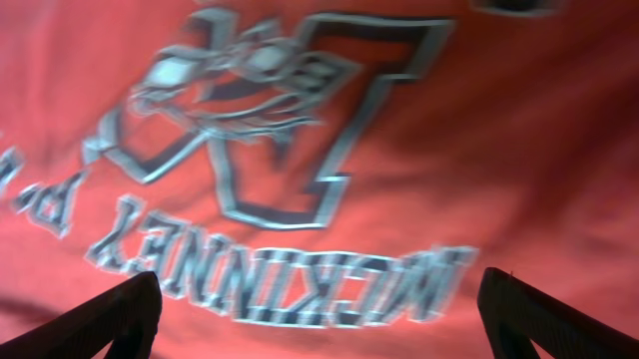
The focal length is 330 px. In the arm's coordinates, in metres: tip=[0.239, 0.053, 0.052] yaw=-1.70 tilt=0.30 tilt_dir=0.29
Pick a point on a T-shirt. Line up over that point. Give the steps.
T-shirt: at (312, 155)
Where the gripper would land: (333, 228)
Offset right in the picture: about -0.011 m
Offset up in the picture: about 0.036 m
Picture right, in the arm's axes = (cos(yaw), sin(yaw)) = (cos(-1.70), sin(-1.70)) = (-0.129, -0.992)
Picture up, in the arm's axes = (-sin(yaw), cos(yaw)) = (0.992, -0.129)
Move = offset right * picture right + offset up * picture up = -0.011 * (-0.129, -0.992) + 0.036 * (0.992, -0.129) = (0.037, 0.006) m
New position = tip + move = (0.239, 0.053) + (0.037, 0.006) = (0.276, 0.059) m
Distance to move = sqrt(0.037^2 + 0.006^2) = 0.037 m
Lined up already (within 0.02 m)? 0.037 >= 0.02, so no
